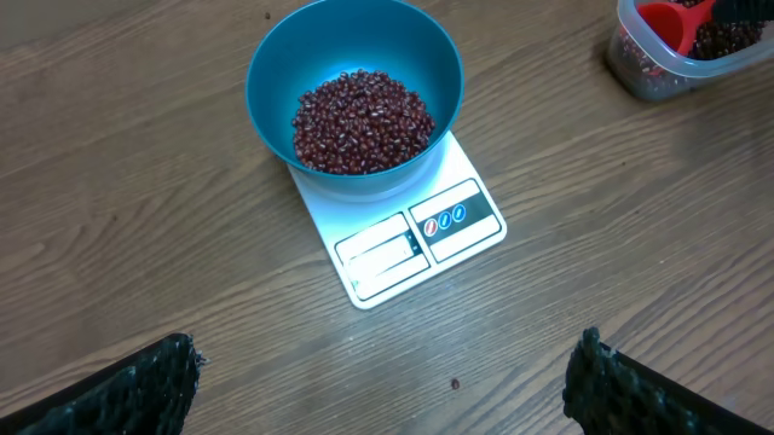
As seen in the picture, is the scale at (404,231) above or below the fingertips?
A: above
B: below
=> A: above
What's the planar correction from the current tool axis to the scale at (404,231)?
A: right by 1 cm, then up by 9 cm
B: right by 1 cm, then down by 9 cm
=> B: right by 1 cm, then down by 9 cm
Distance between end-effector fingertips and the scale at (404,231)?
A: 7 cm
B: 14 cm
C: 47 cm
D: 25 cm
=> D: 25 cm
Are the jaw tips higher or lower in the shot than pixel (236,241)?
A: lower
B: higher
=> A: lower
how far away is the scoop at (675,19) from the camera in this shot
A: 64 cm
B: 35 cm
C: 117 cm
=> B: 35 cm
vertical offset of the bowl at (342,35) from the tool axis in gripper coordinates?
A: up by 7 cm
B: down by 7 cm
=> A: up by 7 cm
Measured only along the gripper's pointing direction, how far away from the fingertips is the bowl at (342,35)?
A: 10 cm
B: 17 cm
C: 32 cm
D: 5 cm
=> C: 32 cm
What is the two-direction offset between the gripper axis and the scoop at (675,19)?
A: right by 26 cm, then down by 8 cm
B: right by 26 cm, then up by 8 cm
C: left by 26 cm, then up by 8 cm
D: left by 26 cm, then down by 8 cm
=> B: right by 26 cm, then up by 8 cm
